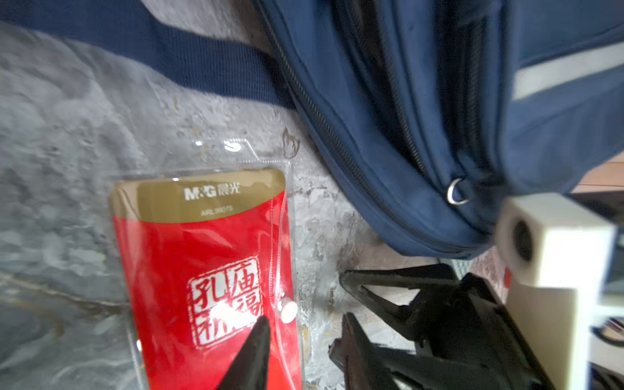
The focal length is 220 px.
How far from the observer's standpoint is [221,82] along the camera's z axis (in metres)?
0.108

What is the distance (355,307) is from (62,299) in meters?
0.178

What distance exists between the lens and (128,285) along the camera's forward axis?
9.1cm

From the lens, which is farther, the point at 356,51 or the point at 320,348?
the point at 320,348

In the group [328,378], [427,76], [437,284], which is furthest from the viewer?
[328,378]

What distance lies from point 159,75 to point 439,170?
0.432ft

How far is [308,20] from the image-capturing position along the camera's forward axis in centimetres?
8.8

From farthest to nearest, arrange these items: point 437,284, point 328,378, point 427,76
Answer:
point 328,378
point 437,284
point 427,76

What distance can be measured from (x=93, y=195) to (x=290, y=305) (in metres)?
0.110

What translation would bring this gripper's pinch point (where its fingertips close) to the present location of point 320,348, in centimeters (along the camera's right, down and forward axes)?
(1.2, 5.5, 7.3)

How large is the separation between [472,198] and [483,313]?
0.072 metres

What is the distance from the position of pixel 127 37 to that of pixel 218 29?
3.8 centimetres

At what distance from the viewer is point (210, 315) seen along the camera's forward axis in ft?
0.360

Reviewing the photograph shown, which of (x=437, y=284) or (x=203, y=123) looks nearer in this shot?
(x=203, y=123)

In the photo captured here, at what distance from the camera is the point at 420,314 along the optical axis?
0.165 m

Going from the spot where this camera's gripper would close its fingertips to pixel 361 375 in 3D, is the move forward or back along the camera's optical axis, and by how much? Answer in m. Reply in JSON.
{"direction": "back", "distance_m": 0.030}

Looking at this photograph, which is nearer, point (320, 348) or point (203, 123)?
point (203, 123)

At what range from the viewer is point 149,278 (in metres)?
0.093

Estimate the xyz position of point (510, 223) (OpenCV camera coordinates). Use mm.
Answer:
(96, 10, 103)

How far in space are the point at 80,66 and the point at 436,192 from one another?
6.31 inches

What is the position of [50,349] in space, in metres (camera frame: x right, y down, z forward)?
(-0.097, 0.053, 0.083)

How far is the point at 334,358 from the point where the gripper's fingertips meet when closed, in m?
0.050

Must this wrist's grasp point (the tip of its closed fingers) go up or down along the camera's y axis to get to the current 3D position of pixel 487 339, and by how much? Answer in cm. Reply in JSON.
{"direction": "down", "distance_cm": 1.9}

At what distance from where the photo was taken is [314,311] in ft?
0.526

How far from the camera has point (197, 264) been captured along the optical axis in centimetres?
10.4

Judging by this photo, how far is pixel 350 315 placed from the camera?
9.1cm

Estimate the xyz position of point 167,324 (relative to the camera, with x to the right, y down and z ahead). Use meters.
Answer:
(-0.062, 0.053, 0.099)
